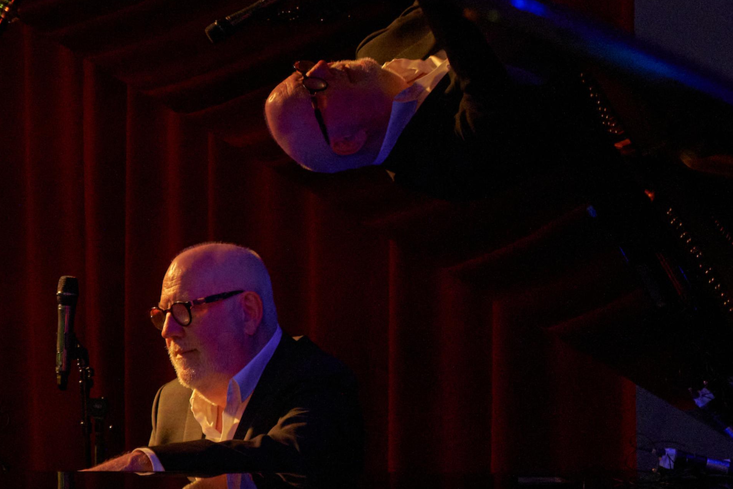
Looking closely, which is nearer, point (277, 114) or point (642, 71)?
point (642, 71)

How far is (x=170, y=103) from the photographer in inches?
136

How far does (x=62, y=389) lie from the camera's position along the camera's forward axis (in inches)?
85.7

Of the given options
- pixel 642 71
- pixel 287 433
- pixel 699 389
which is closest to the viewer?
pixel 642 71

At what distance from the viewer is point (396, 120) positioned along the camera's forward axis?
5.74ft

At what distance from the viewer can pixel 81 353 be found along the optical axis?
2.26 meters

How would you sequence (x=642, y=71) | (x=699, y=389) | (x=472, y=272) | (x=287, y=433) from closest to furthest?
1. (x=642, y=71)
2. (x=699, y=389)
3. (x=287, y=433)
4. (x=472, y=272)

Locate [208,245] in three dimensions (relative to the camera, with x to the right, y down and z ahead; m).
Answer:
(-0.44, 0.00, 2.58)

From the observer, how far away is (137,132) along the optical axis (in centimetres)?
345

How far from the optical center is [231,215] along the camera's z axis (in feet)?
11.2

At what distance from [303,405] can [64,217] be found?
159 centimetres

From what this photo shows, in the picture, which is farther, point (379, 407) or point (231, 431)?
point (379, 407)

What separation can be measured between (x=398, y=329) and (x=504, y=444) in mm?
522

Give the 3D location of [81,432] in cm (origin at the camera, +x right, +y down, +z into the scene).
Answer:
(-102, 67, 324)

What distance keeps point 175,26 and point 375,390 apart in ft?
5.06

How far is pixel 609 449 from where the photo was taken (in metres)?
3.19

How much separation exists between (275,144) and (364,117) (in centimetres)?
168

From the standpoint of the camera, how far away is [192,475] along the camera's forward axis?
76.6 inches

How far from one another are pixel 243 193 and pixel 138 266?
1.54 feet

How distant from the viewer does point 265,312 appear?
8.50ft

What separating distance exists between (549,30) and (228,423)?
2.14 meters

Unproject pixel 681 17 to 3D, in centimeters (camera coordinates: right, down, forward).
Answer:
(99, -71, 324)

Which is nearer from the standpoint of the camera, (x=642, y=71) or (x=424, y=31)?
(x=642, y=71)
